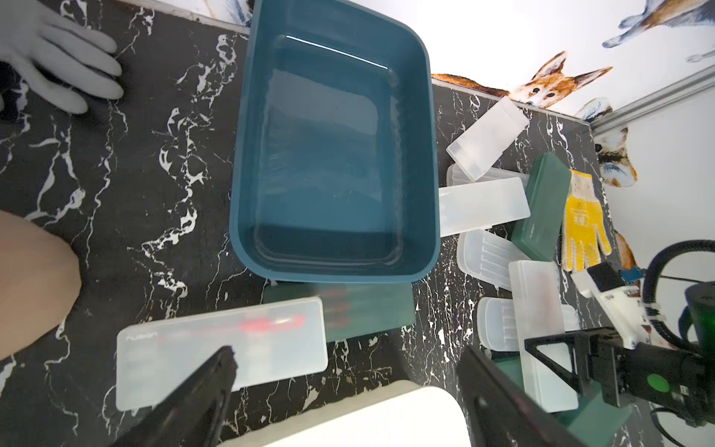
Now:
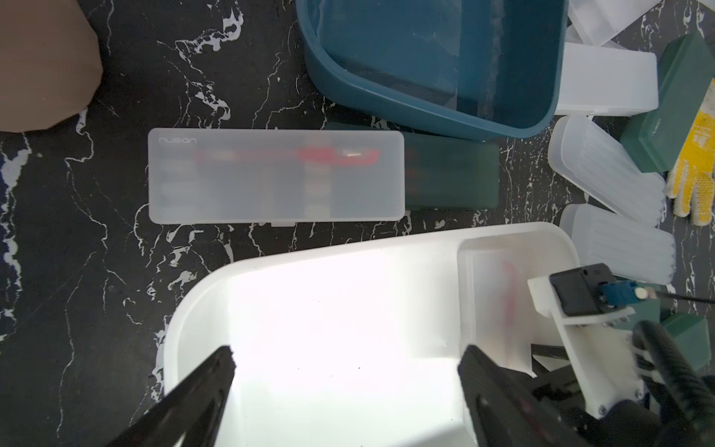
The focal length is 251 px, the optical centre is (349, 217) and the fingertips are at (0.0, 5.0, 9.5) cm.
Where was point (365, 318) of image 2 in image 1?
out of view
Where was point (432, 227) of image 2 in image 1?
[366, 346]
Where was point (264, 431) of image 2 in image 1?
out of view
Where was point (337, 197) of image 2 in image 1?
[274, 358]
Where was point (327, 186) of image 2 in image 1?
[265, 349]
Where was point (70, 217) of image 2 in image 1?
[45, 414]
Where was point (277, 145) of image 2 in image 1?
[223, 323]
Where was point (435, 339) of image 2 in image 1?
out of view
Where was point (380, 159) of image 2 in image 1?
[305, 322]
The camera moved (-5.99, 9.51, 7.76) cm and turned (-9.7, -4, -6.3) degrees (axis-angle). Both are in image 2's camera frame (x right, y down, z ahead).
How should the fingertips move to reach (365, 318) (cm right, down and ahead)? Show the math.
Match in image 1: out of view, so can't triangulate
Depth ≈ 24.2 cm
Right of the camera ≈ 1.6 cm
Down from the camera ≈ 9.1 cm
From the fingertips = (right, down, depth) - fingertips = (1.6, 9.1, 24.2) - (0.0, 5.0, 9.5) = (1.6, 4.1, 14.7) cm
Would closing now pinch that exact spot? no
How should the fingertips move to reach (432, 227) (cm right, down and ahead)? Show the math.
Match in image 1: (366, 346)
Lens distortion: small, but non-square pixels can throw off triangulation
Depth ≈ 27.9 cm
Right of the camera = (x - centre x) × depth / focal length = (432 - 349) × 27.9 / 251 = 9.2 cm
Down from the camera = (y - centre y) × depth / focal length = (227 - 217) × 27.9 / 251 = 1.1 cm
From the fingertips = (right, down, depth) - fingertips = (9.2, 1.1, 27.9) - (0.0, 5.0, 9.5) = (9.2, -3.9, 18.4) cm
Would closing now pinch that exact spot? no
